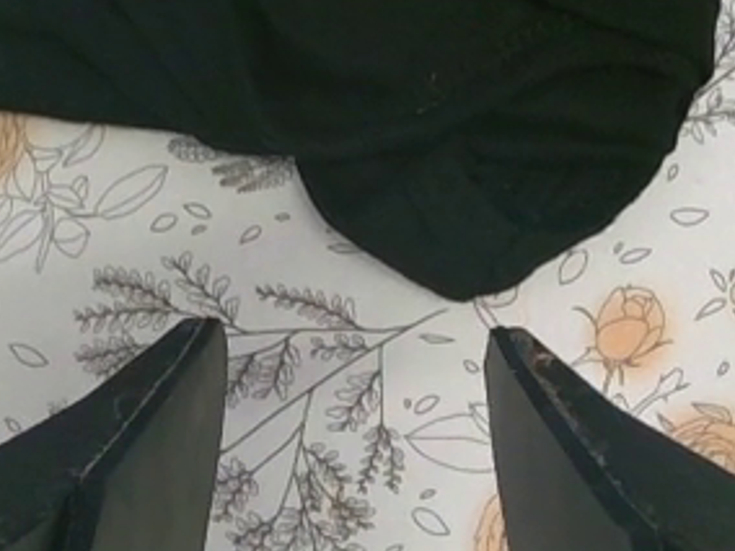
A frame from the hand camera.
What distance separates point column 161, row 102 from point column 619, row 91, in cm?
10.4 centimetres or so.

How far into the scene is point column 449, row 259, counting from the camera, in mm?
Close to 235 millimetres.

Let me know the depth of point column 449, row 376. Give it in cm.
Looks like 24.9 centimetres.

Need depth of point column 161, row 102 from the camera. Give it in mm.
It's about 233 millimetres away.

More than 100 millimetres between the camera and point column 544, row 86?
Yes.

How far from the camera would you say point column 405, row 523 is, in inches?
9.8 inches from the camera.

